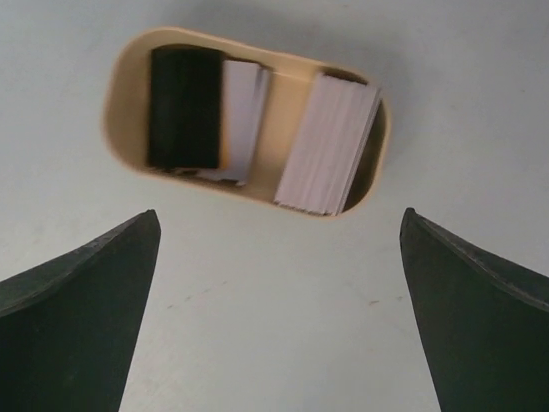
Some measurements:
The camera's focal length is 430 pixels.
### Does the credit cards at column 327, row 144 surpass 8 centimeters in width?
no

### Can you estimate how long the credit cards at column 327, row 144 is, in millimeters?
Somewhere around 85 millimeters.

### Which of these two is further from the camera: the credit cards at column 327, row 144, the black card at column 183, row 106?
The black card is deeper.

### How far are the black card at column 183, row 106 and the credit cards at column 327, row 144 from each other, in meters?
Somewhere around 0.110 meters.

